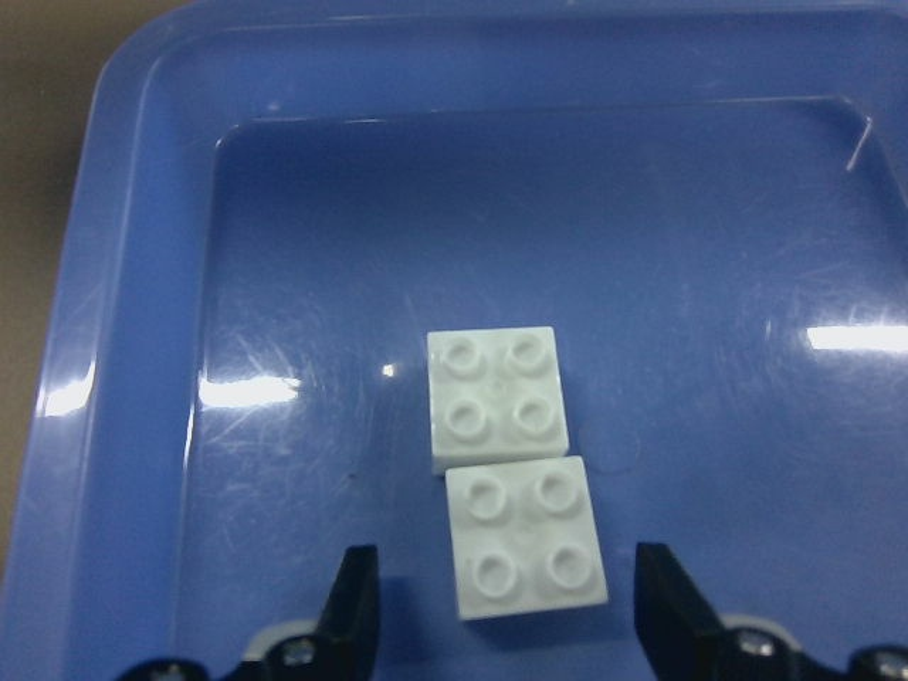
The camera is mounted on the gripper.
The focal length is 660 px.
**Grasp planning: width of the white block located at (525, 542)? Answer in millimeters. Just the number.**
32

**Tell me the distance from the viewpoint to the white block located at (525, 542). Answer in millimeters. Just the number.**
146

